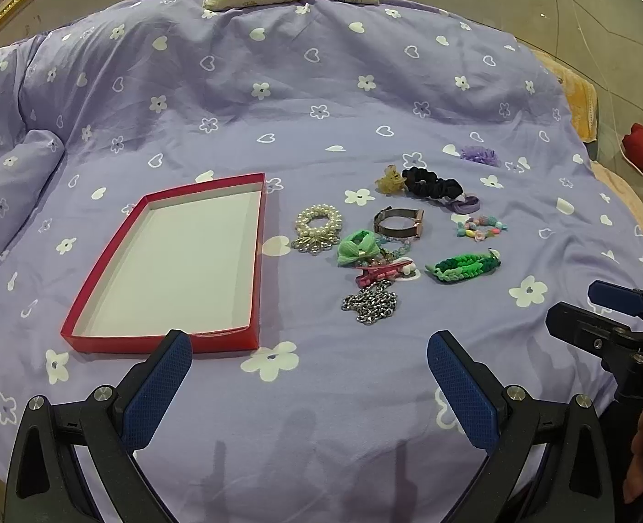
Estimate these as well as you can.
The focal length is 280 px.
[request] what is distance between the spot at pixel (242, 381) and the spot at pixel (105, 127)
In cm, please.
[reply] 69.1 centimetres
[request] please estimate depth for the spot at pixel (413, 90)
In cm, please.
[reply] 55.0 centimetres
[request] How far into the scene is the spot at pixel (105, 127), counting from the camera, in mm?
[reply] 482 millimetres
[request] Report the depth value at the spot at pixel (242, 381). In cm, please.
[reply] 17.9 centimetres
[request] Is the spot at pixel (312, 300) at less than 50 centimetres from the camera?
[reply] yes
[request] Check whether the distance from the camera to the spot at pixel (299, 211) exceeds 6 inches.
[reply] yes
